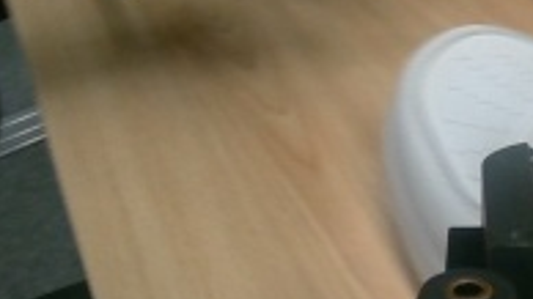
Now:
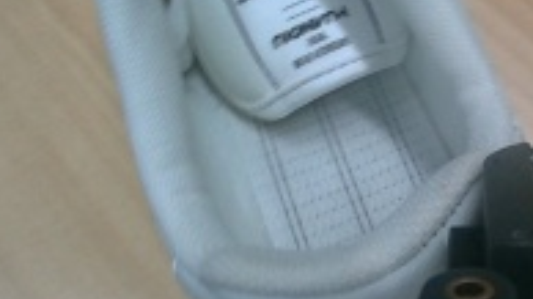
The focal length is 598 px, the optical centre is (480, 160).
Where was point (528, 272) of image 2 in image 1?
on the gripper
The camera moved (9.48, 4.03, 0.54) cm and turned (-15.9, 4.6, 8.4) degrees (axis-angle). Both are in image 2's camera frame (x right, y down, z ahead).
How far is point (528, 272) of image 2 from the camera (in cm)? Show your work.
In image 1: it moves with the camera, so can't triangulate
Depth ≈ 8.1 cm
